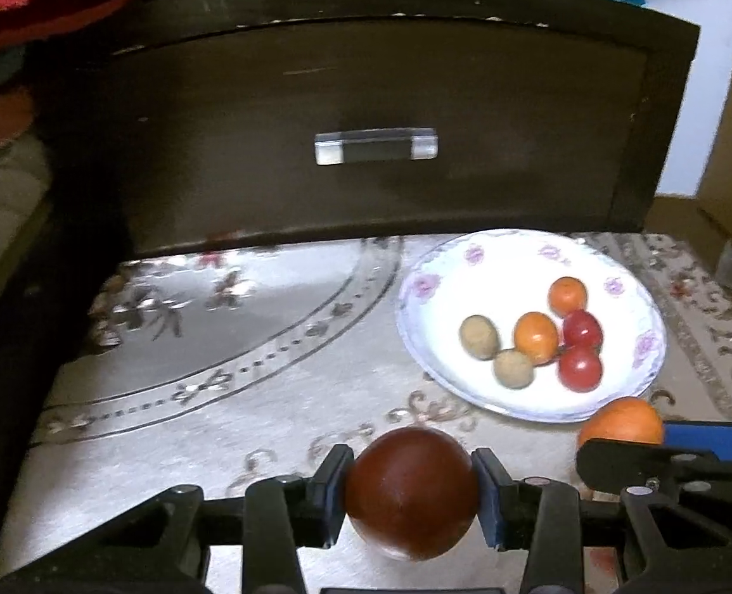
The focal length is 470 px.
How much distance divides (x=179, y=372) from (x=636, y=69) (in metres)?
0.42

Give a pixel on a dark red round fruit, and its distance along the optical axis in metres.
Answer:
(411, 494), 0.111 metres

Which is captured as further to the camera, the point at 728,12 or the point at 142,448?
the point at 728,12

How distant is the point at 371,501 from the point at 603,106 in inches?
14.32

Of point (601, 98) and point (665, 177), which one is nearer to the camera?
point (601, 98)

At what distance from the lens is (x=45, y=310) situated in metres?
0.32

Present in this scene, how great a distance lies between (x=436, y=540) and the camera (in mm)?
112

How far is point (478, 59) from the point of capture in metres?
0.31

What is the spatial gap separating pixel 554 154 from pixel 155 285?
0.35m

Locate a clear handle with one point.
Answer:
(376, 146)

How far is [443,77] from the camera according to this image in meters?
0.32

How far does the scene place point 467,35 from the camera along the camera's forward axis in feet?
0.98

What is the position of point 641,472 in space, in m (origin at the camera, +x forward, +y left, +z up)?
(0.119, -0.084, -0.053)

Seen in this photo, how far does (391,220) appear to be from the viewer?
1.319 feet

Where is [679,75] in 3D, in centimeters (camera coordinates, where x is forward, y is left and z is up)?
(30.7, -26.0, 20.2)

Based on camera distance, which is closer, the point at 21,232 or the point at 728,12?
the point at 21,232

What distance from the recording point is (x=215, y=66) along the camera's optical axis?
0.991ft

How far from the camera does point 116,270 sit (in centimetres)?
38.9

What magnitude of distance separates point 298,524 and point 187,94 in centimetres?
32.1
